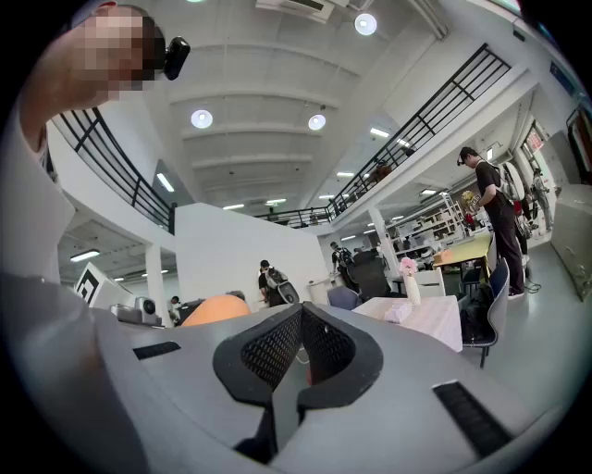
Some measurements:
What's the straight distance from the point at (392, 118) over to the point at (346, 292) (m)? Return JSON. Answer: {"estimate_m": 4.50}
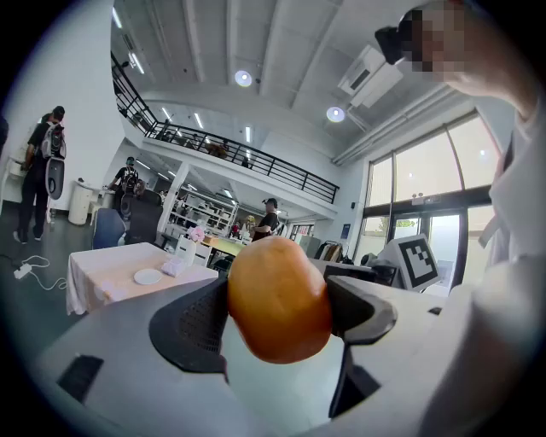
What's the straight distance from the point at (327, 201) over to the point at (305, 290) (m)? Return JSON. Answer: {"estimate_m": 4.48}
